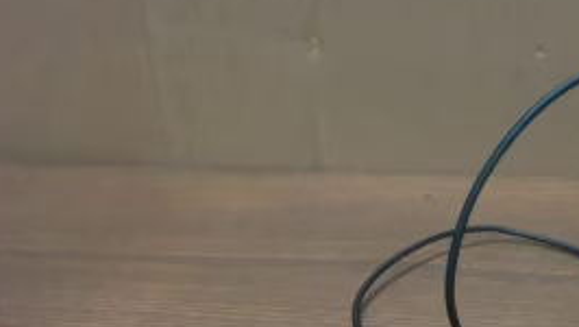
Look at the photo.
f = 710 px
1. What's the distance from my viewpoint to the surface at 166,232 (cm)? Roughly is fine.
58
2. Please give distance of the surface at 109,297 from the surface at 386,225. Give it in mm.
203
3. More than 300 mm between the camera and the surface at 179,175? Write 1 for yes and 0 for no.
1
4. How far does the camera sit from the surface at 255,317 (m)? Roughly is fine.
0.45
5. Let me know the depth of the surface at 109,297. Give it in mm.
496
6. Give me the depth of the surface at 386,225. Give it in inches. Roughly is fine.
21
